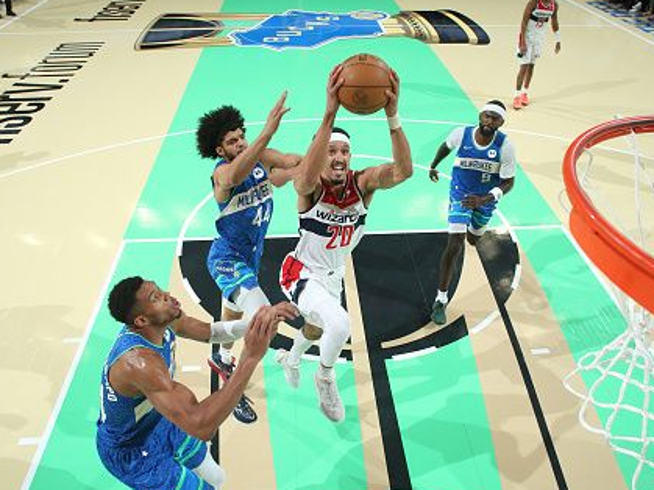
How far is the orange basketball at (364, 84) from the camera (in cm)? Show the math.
Endpoints: (364, 53), (364, 115)
True size ≈ 32.6 cm
Size in pixels = 115 - 53 = 62 px
Focal length ≈ 580 px
Distance from the camera = focal length * true size / size in pixels = 580 * 32.6 / 62 = 305.0 cm
